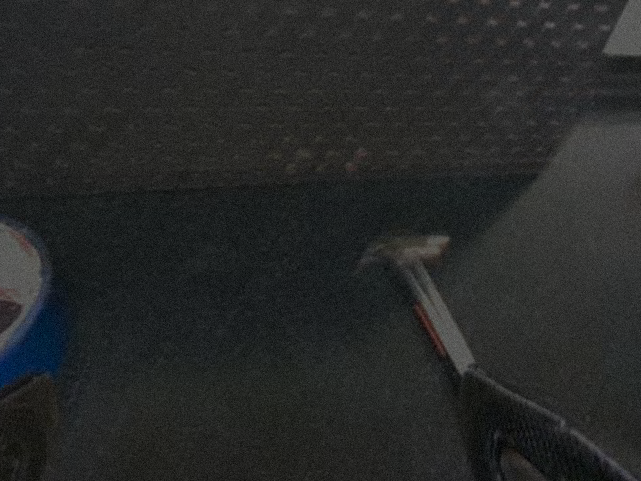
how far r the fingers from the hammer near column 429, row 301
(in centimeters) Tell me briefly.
roughly 23.3 centimeters
